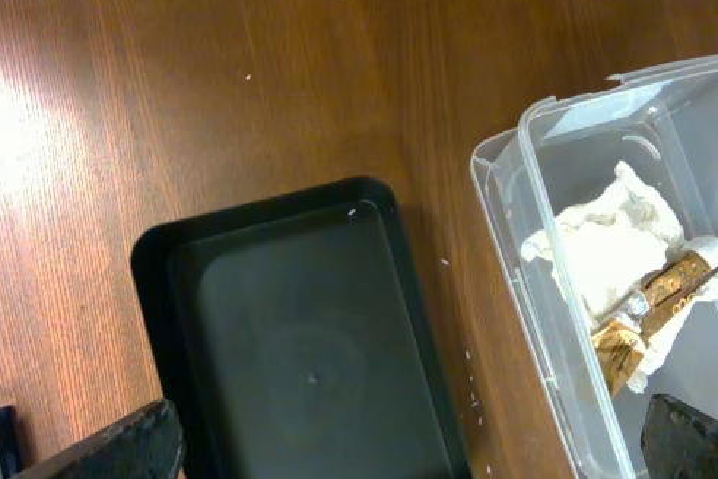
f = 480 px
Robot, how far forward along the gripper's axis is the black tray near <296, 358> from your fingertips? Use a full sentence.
Ignoring sideways offset, the black tray near <296, 358> is ahead of the fingertips along the gripper's pointing direction by 22.1 centimeters.
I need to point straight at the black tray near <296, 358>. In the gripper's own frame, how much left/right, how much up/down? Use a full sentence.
The sideways and vertical offset from the gripper's axis to the black tray near <296, 358> is 9.3 centimeters to the left and 15.9 centimeters down.
